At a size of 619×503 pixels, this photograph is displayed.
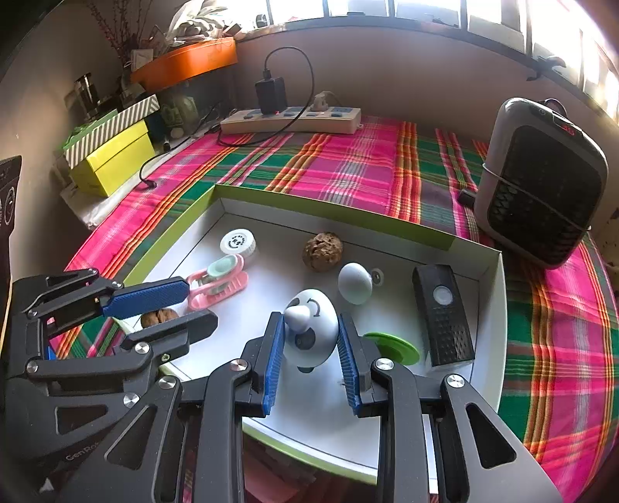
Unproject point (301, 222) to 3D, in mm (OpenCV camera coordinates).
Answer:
(-5, -30, 188)

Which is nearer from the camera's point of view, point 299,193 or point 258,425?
point 258,425

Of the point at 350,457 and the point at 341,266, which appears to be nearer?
the point at 350,457

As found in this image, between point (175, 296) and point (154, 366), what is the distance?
5.9 cm

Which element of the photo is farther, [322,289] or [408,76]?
[408,76]

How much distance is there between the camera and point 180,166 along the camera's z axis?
13.00 inches

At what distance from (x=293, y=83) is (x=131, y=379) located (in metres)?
0.568

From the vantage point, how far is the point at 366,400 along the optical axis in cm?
6.6

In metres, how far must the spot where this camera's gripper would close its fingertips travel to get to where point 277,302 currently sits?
0.037

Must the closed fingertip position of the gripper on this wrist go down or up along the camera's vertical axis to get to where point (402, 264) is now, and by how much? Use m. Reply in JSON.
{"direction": "up", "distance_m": 0.033}

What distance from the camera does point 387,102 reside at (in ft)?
1.243

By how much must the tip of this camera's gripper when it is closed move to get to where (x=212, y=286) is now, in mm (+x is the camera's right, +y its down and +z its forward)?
(-64, -18, 19)

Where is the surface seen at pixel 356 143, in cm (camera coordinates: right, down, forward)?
(6.9, -16.4, 30.4)

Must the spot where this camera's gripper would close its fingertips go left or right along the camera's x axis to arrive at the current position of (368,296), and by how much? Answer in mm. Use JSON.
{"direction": "right", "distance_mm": 35}

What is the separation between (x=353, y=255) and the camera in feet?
0.569

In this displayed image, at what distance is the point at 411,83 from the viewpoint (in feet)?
1.075

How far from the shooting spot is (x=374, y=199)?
0.216m

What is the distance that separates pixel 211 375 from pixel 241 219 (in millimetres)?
166

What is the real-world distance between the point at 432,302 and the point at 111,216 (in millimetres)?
417

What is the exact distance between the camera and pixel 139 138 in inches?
13.59

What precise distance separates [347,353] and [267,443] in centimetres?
5.1

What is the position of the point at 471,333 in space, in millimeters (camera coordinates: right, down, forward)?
(107, 49, 124)

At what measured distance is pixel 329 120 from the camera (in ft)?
1.055

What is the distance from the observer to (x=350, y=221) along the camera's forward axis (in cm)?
16.6

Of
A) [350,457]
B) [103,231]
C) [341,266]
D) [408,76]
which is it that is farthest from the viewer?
[408,76]

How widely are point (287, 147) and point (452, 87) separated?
1.103 feet

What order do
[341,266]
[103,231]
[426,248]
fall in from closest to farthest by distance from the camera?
[426,248], [341,266], [103,231]
